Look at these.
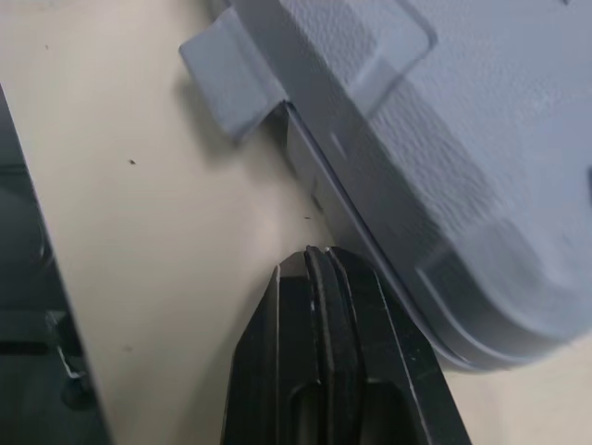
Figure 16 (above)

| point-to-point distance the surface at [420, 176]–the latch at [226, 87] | 58 millimeters |
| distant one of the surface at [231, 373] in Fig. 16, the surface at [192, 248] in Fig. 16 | the surface at [192, 248] in Fig. 16 |
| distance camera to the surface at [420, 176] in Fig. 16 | 64 millimeters |
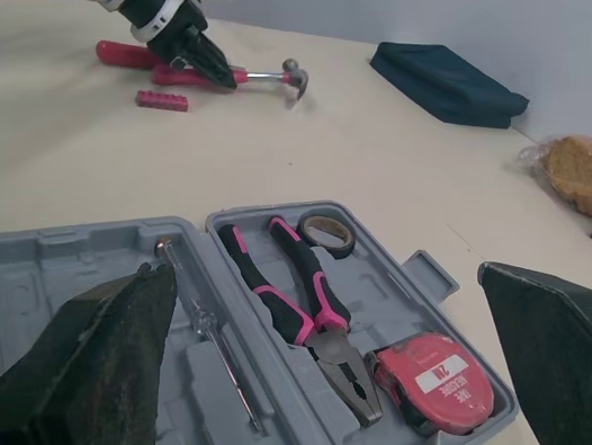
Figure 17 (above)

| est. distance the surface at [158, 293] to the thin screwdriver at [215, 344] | 149 millimeters |
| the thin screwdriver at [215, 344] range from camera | 233 millimeters |
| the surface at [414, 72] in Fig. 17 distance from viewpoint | 721 millimeters |
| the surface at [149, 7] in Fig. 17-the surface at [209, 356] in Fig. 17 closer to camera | the surface at [209, 356] in Fig. 17 |
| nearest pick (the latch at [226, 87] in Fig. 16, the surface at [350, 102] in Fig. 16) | the surface at [350, 102] in Fig. 16 |
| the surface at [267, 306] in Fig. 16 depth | 71 millimeters |
